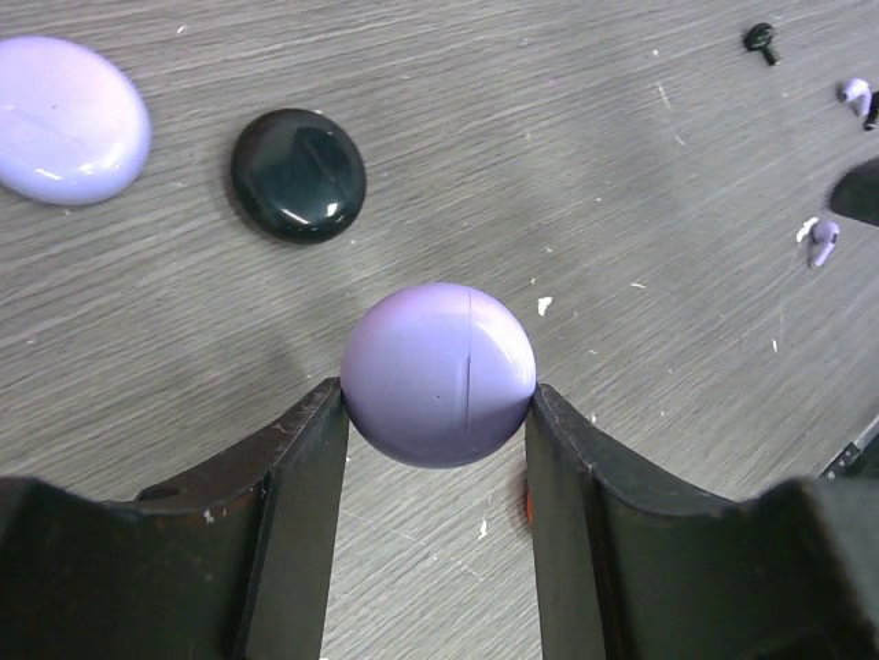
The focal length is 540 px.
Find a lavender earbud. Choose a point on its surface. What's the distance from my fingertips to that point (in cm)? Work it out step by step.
Where the fingertips would meet: pixel (431, 393), depth ≈ 14.9 cm
Lavender earbud: pixel (826, 233), depth ≈ 36.8 cm
Ahead = object depth - fingertip depth = 36.8 - 14.9 = 21.9 cm
Right of the fingertips ≈ 26.9 cm
Down from the fingertips ≈ -8.5 cm
Distance = √(ahead² + right² + down²) = √(21.9² + 26.9² + (-8.5)²) = 35.7 cm
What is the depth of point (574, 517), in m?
0.08
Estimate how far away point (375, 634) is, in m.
0.21
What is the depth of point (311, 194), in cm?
18.9
